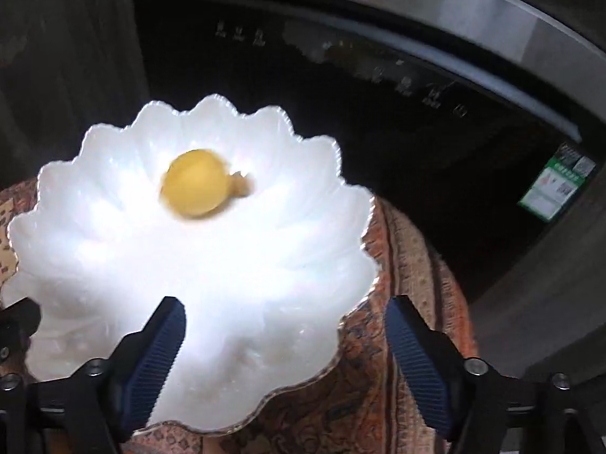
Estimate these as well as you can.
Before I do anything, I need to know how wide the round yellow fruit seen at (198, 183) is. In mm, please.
60 millimeters.
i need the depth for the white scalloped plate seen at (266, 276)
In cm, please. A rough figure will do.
26 centimeters.
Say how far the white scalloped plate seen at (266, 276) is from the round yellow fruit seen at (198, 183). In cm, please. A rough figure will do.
9 centimeters.
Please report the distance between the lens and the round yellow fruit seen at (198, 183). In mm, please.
262 millimeters.
